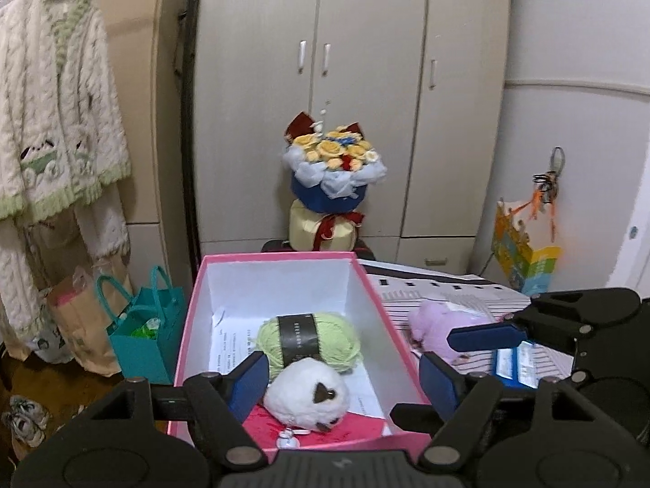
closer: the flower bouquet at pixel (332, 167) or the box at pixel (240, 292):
The box.
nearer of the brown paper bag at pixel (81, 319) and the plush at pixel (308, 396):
The plush.
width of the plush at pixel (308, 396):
3.0 inches.
